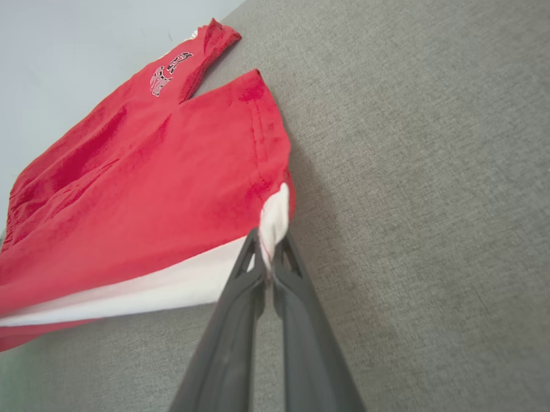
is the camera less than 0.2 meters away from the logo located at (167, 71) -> nope
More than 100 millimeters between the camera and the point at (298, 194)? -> yep
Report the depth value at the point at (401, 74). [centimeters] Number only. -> 15
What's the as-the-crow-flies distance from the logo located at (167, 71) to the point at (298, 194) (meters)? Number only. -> 0.23
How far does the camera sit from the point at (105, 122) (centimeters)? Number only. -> 30
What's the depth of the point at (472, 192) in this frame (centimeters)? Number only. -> 11
